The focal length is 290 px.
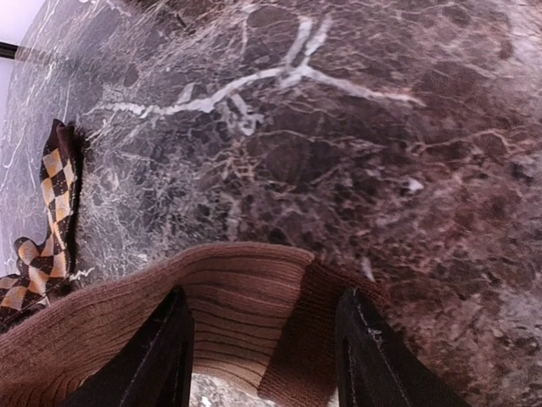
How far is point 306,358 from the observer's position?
96 mm

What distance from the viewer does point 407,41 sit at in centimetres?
7.9

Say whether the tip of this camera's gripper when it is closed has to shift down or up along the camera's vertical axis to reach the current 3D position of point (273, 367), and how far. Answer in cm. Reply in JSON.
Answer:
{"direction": "down", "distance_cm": 3.5}

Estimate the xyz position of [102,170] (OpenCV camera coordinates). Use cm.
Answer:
(-10.8, -2.3, 17.5)

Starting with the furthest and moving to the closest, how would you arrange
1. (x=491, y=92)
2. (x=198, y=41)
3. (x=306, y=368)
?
(x=198, y=41)
(x=306, y=368)
(x=491, y=92)

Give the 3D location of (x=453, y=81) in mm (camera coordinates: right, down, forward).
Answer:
(60, -39, 73)

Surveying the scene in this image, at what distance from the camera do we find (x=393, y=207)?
0.085m

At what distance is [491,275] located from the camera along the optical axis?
68mm

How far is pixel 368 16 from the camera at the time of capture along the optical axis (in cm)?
8.5

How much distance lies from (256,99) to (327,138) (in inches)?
1.36

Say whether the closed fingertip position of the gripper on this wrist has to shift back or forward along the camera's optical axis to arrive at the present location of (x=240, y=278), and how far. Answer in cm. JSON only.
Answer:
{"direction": "forward", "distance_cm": 1.8}

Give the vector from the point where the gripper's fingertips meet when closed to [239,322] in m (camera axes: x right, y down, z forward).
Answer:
(-0.010, 0.013, 0.019)

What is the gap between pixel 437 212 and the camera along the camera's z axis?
0.078m

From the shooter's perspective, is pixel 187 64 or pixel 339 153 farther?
pixel 187 64

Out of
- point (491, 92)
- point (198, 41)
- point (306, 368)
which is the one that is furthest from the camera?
point (198, 41)

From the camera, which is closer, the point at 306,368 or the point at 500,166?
the point at 500,166

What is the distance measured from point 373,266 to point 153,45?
0.537 feet

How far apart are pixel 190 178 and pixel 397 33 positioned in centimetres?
10.4

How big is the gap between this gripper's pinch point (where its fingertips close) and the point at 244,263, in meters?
0.021

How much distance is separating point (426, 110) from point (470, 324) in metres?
0.070

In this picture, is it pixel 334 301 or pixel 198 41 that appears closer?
pixel 334 301

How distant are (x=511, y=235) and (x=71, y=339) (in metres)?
0.137

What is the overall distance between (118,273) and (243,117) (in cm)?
12.9

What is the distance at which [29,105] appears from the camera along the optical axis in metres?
0.315

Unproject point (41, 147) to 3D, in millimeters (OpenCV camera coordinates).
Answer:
(-252, -65, 262)

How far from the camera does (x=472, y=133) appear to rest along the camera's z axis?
0.232ft

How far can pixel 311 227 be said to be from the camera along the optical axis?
100mm
